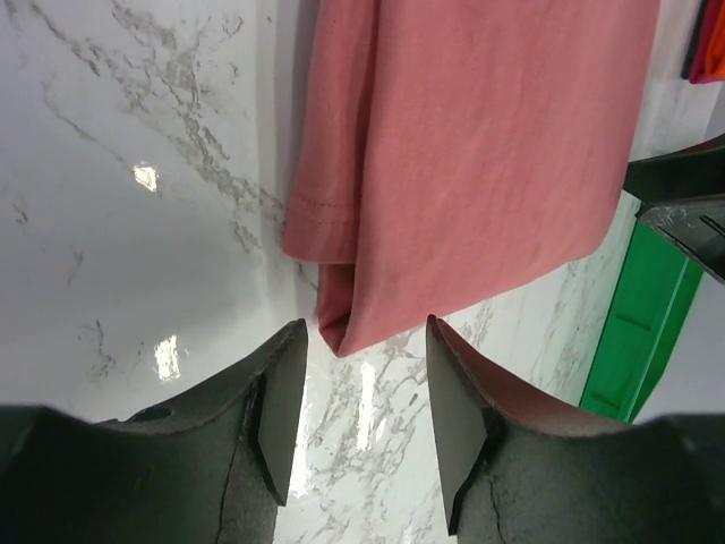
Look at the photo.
### The point at (293, 47) is how far from the camera?
0.136 m

### The point at (411, 235) is how far from the camera?
0.163 m

### The point at (289, 113) is how far from the camera?
0.143 m

